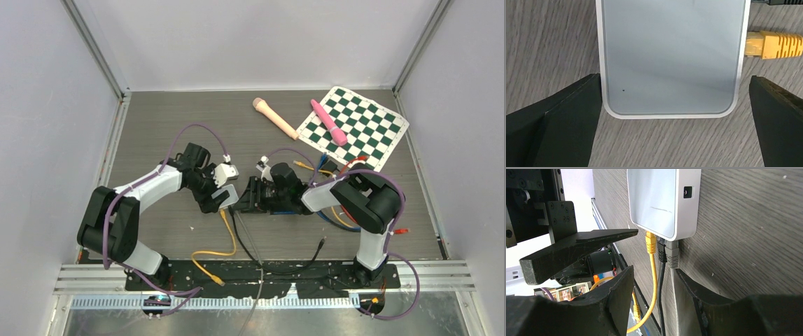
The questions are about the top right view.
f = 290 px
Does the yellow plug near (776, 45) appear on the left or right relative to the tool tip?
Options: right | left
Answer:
right
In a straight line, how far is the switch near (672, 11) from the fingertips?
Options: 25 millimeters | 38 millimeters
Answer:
38 millimeters
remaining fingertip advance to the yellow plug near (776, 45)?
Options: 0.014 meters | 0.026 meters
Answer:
0.014 meters
